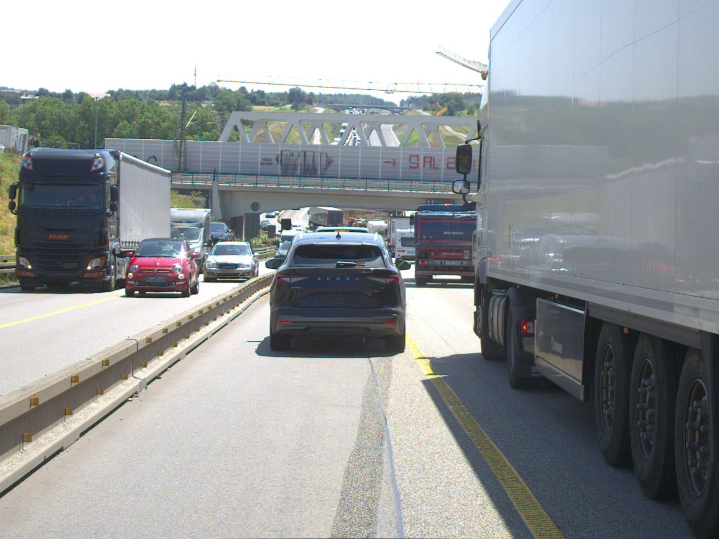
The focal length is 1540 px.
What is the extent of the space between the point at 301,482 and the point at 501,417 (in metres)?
4.03

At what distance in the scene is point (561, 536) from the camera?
800 centimetres

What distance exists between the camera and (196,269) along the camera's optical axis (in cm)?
3930

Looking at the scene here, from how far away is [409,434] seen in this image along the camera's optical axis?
12.1m

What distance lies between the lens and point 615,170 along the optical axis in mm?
10113

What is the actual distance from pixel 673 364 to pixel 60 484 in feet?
12.3

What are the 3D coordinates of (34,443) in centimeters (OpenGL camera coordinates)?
(-201, -107, -951)

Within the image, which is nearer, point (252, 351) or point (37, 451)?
point (37, 451)

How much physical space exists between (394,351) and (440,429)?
27.5 ft

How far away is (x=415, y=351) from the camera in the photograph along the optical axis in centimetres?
2010

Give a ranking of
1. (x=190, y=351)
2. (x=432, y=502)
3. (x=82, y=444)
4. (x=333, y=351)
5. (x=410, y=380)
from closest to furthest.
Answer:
(x=432, y=502), (x=82, y=444), (x=410, y=380), (x=190, y=351), (x=333, y=351)

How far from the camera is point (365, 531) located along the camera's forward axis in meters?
8.01

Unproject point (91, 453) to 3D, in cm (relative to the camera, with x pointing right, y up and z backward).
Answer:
(-189, -129, -1087)

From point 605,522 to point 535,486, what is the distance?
4.01 ft

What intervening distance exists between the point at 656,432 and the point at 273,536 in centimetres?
258

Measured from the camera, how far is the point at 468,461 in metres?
10.7

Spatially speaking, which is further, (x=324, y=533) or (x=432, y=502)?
(x=432, y=502)

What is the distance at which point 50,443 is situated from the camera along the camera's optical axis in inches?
389

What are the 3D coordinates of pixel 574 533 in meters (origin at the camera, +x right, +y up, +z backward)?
(1.13, -1.38, -8.14)

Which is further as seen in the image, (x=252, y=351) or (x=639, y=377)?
(x=252, y=351)

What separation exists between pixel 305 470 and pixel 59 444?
167 cm

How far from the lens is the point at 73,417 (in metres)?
11.1

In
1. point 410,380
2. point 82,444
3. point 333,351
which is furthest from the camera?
point 333,351
